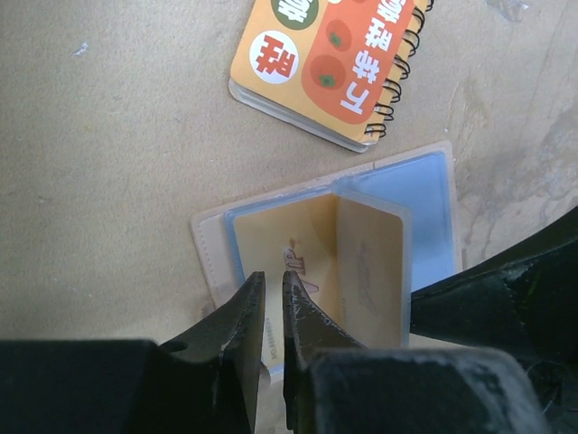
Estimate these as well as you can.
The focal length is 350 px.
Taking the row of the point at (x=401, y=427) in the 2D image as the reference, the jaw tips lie above it.
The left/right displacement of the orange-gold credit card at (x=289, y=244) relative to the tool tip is 0.6cm to the right.
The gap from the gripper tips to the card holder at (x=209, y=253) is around 3.8cm.
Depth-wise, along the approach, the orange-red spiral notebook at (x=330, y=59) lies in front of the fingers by 8.3cm.
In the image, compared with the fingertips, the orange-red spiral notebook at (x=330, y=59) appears higher.
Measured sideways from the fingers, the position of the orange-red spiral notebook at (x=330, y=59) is 2.6cm to the right.
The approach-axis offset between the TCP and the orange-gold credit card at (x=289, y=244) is 3.0cm.
